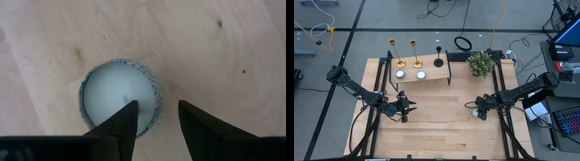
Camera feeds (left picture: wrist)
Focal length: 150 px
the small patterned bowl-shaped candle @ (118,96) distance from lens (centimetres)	10.2
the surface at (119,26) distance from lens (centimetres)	13.1
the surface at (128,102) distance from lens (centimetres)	10.2
